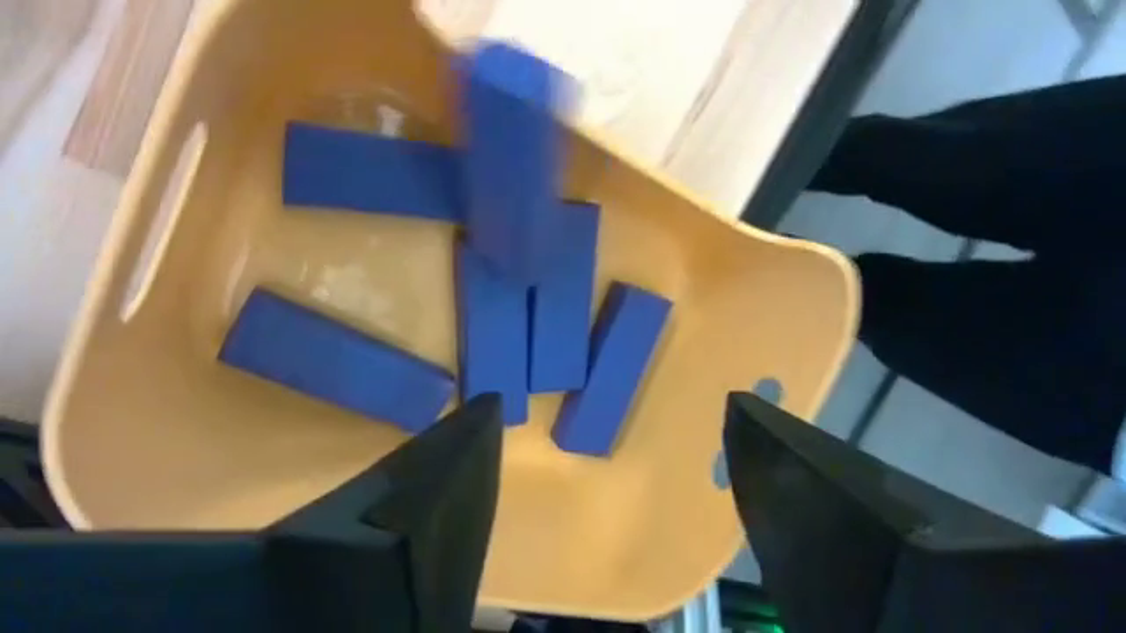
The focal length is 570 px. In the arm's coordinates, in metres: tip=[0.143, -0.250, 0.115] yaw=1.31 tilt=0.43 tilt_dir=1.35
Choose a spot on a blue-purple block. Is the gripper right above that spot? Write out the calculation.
Blue-purple block: pixel (489, 298)
Going straight down, the gripper lands at: (466, 284)
Error right in the image: about 0.009 m
Error up in the image: about -0.006 m
Image right, in the arm's axes = (cos(yaw), sin(yaw)) = (cos(1.31), sin(1.31)) = (0.258, 0.966)
Image up, in the arm's axes = (-sin(yaw), cos(yaw)) = (-0.966, 0.258)
Move = error right * image right + error up * image up = 0.009 * (0.258, 0.966) + (-0.006) * (-0.966, 0.258) = (0.008, 0.007) m
Target = tip + move = (0.143, -0.250) + (0.008, 0.007) = (0.151, -0.243) m
Length of the move = sqrt(0.008^2 + 0.007^2) = 0.011 m
Lined up (within 0.02 m)? 0.011 < 0.02, so yes
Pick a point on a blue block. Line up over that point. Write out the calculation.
Blue block: pixel (287, 343)
Going straight down, the gripper lands at: (466, 284)
Error right in the image: about -0.060 m
Error up in the image: about -0.012 m
Image right, in the arm's axes = (cos(yaw), sin(yaw)) = (cos(1.31), sin(1.31)) = (0.258, 0.966)
Image up, in the arm's axes = (-sin(yaw), cos(yaw)) = (-0.966, 0.258)
Move = error right * image right + error up * image up = -0.060 * (0.258, 0.966) + (-0.012) * (-0.966, 0.258) = (-0.004, -0.061) m
Target = tip + move = (0.143, -0.250) + (-0.004, -0.061) = (0.139, -0.311) m
Length of the move = sqrt((-0.004)^2 + (-0.061)^2) = 0.061 m
Lined up to begin with (within 0.02 m)? 0.061 >= 0.02, so no
